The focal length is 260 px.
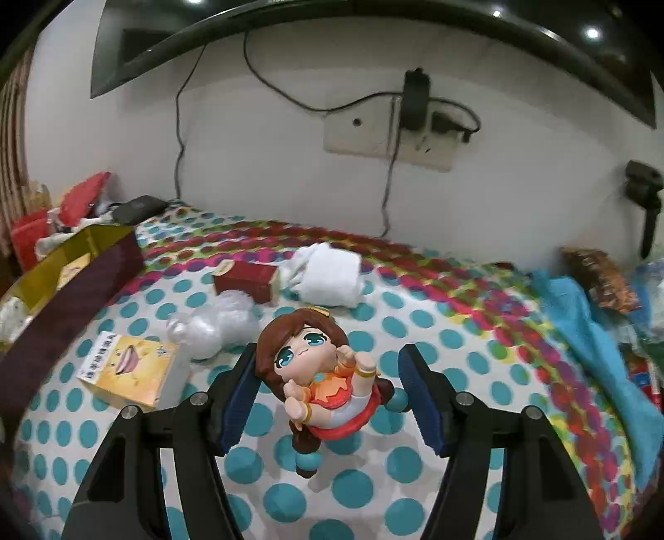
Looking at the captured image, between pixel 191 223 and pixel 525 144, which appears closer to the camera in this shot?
pixel 525 144

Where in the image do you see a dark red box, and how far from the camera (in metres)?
[245, 282], 0.220 metres

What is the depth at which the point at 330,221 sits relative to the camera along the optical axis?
1.234 ft

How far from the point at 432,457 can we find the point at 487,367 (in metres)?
0.098

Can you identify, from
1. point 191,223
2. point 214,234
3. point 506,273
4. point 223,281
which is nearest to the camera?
point 223,281

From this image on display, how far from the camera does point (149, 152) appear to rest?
391 mm

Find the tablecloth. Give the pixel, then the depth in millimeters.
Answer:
(436, 332), 214 millimeters

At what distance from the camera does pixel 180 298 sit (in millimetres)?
232

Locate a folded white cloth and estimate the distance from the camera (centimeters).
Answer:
(328, 278), 21.5 centimeters

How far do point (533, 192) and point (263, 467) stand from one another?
414 mm

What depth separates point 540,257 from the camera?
29.4 cm

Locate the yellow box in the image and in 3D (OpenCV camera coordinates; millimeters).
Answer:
(129,370), at (-136, 59, 124)

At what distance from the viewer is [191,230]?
0.363 m

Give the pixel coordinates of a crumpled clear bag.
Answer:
(216, 328)

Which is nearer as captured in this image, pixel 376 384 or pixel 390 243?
pixel 376 384

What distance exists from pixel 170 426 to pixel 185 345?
103mm

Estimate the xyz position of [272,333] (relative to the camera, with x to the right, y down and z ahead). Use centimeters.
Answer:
(-2.4, 2.1, 10.3)

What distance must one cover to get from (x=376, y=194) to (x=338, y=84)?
0.164 meters

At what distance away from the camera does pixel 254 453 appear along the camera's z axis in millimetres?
124

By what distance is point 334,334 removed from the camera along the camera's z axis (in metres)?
0.106

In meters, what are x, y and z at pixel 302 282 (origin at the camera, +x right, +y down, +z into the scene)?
(-0.025, 0.000, 0.219)

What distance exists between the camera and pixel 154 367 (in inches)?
5.18

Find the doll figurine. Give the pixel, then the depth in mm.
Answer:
[320, 374], 90 mm
